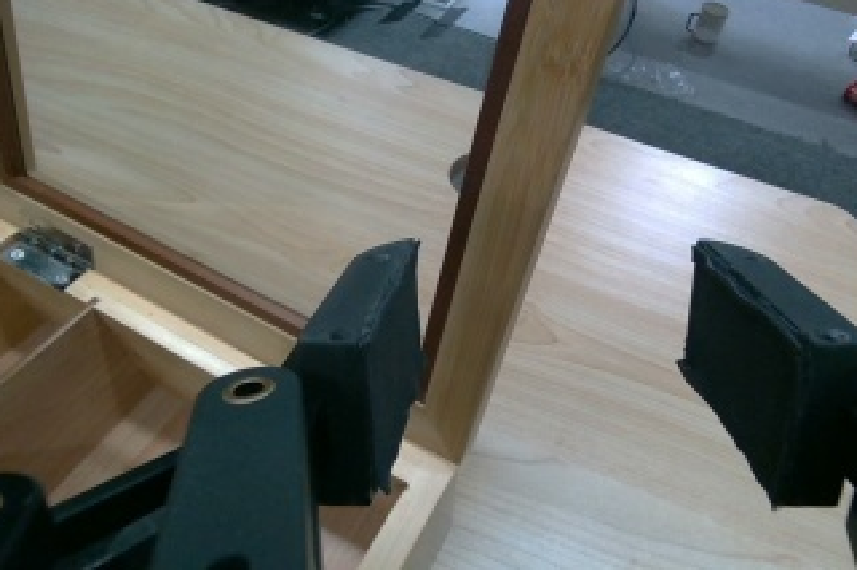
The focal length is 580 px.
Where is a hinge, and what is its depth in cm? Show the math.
Position in the image: (41, 250)
Endpoints: (36, 276), (58, 231)
Span in the image = √((58 - 36)² + (276 - 231)²) = 50 px
Physical span ≈ 1.9 cm
Distance from the camera = focal length × physical span / span in the image = 580 × 1.9 / 50 = 22.0 cm
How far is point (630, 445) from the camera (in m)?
0.28
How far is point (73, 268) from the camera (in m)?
0.23
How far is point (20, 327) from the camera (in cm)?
26.9
